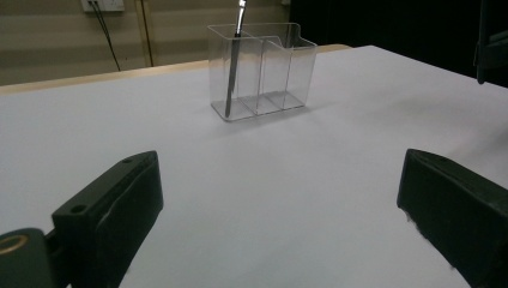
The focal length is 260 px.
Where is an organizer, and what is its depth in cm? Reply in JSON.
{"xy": [276, 54], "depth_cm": 29.9}
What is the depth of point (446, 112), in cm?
39.1
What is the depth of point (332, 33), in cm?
146.6
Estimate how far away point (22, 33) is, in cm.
108.1
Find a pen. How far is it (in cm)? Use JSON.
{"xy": [235, 45], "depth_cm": 26.8}
